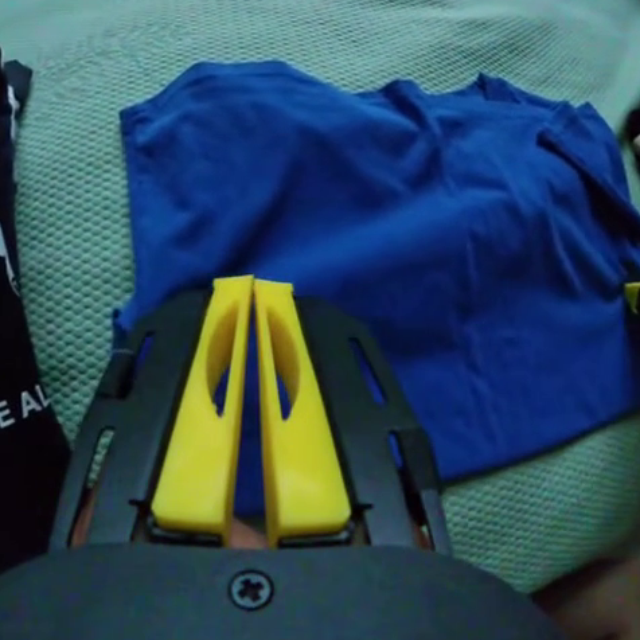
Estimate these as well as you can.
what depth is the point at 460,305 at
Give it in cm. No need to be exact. 31 cm.
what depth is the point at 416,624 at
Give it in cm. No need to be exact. 5 cm.
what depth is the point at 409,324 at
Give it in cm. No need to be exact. 30 cm.
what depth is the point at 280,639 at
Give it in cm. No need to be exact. 4 cm.
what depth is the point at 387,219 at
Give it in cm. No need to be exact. 29 cm.
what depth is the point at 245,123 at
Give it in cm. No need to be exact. 29 cm.
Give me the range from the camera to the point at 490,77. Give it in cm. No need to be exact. 40 cm.
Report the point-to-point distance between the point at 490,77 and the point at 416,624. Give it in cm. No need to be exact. 54 cm.
